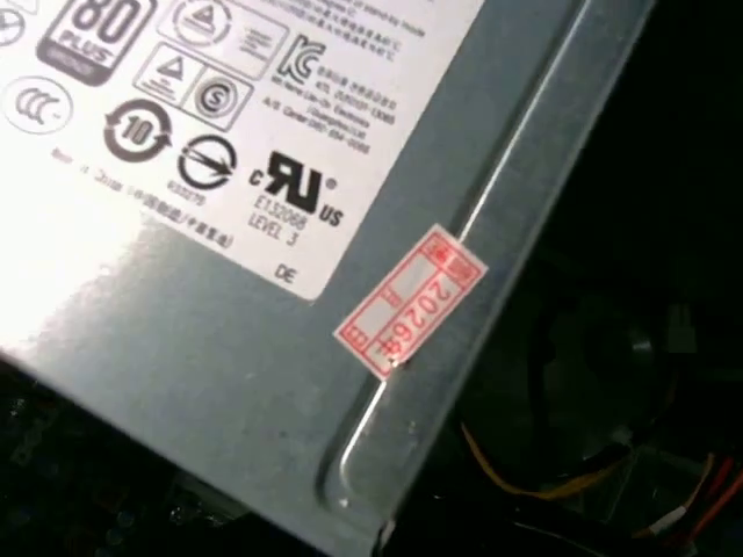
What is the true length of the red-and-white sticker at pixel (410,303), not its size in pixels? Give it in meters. 0.015 meters
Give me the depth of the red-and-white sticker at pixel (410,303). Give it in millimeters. 44 millimeters
